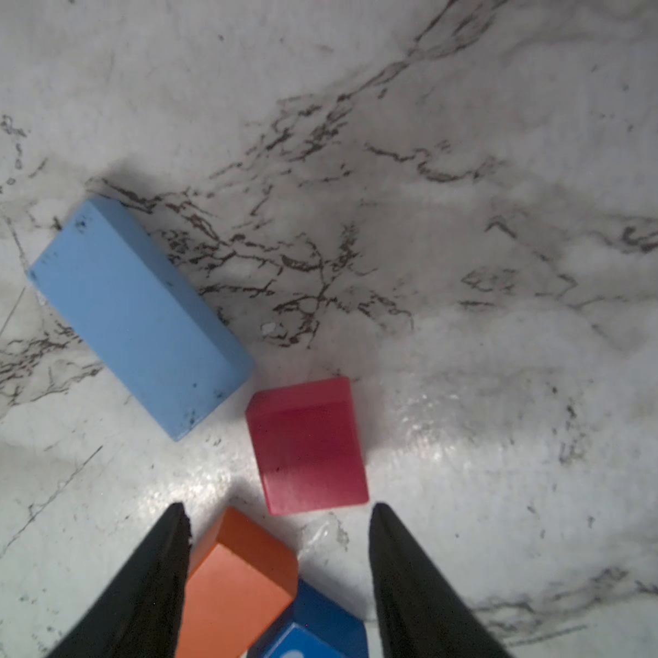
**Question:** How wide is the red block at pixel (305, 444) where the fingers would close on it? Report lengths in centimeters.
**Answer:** 2.9 centimeters

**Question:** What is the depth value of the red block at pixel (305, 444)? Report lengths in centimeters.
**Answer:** 10.0 centimeters

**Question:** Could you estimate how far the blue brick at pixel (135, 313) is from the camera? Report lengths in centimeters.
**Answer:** 9.8 centimeters

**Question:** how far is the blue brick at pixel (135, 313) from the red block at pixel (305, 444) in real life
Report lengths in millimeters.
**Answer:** 56 millimeters

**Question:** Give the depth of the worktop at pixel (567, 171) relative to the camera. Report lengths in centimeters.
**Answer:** 9.2 centimeters

